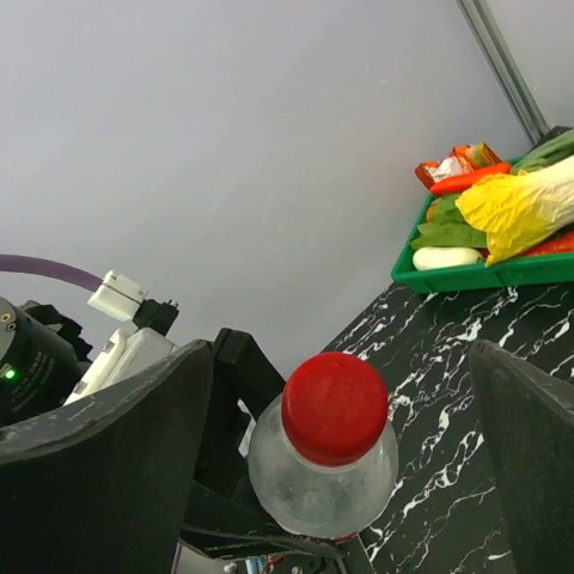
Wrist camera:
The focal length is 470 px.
Would a ruler show the red cap at (335,395) as wider than 6 cm?
=> no
How far is the red cap at (335,395) from me, looking through this camera? A rough figure will do.
=> 14 cm
